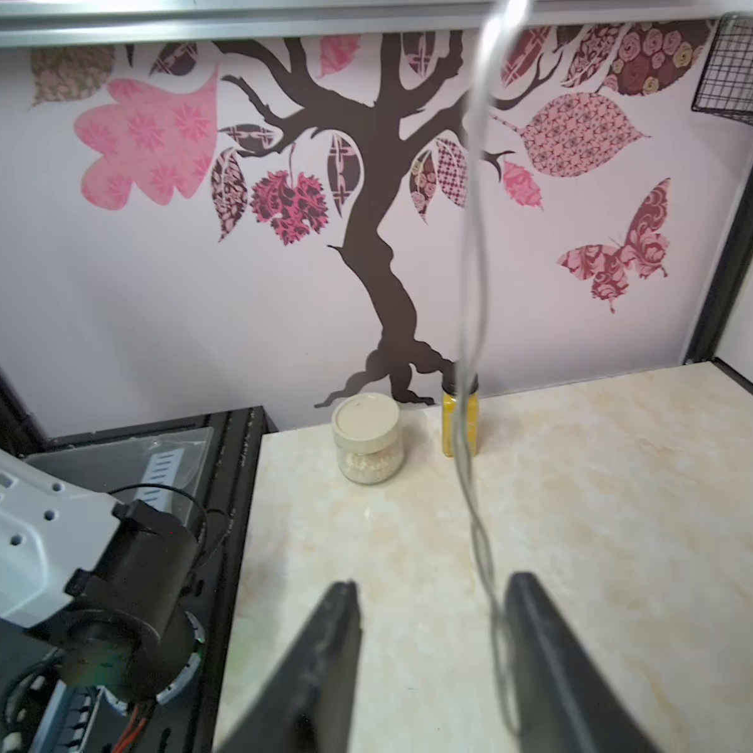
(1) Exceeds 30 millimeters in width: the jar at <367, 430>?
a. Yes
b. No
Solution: a
